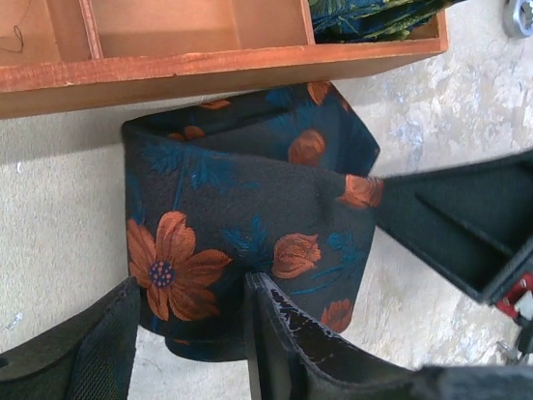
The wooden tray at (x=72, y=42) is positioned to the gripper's left.
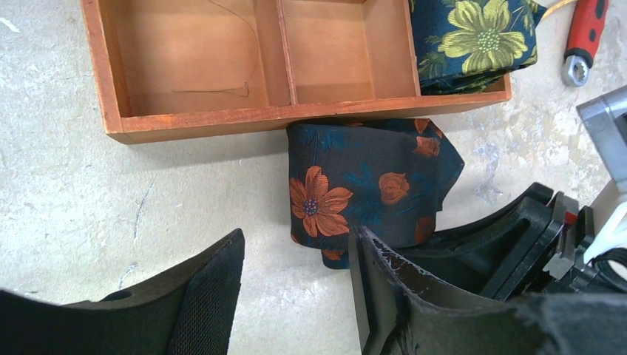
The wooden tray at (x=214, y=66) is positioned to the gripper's left.
